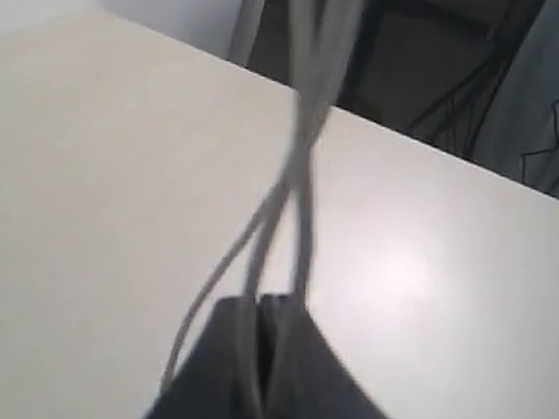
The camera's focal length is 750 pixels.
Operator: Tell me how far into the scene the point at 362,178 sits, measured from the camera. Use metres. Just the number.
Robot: 0.727
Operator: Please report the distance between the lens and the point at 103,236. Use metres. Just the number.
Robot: 0.538
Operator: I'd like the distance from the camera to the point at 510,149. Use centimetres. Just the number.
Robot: 182.5
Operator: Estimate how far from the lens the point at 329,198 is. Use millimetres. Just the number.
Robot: 678
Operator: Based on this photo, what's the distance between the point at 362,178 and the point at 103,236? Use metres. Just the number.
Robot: 0.284
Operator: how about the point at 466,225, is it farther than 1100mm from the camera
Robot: no
